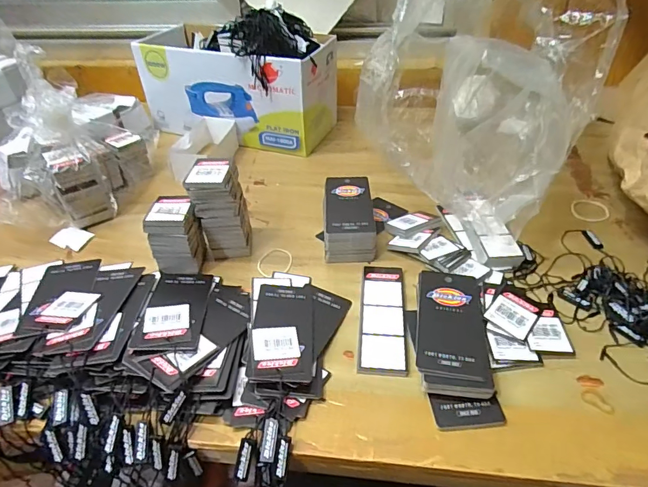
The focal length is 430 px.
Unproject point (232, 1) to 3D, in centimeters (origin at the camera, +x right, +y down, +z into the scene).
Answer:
(-16.0, -42.1, 75.2)

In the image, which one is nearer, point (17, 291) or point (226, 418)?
point (226, 418)

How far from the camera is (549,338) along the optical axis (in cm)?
35.0

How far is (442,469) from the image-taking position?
0.283 meters

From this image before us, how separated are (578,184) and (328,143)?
1.119 feet

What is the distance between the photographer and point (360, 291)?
1.327ft

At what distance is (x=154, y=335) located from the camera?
0.335 m

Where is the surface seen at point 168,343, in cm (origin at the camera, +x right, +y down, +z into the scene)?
(-11.8, 7.6, 32.8)

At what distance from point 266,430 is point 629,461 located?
0.791 feet

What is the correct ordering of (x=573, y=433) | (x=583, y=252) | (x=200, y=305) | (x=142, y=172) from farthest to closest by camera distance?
(x=142, y=172) > (x=583, y=252) > (x=200, y=305) > (x=573, y=433)

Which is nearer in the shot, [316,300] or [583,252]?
[316,300]

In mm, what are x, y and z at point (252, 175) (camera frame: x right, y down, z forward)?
(-97, -93, 587)

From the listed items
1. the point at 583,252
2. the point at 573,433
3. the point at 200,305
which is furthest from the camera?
the point at 583,252

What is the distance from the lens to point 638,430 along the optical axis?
299 mm

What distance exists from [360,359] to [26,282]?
0.317 meters

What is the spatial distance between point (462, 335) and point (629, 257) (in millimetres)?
224

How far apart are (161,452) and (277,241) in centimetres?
23.8

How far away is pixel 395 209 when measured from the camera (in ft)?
1.685

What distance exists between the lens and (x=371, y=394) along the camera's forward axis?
0.327m

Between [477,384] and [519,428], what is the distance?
0.039 meters

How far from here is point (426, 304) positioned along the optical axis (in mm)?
367

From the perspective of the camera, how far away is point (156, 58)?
0.619 m
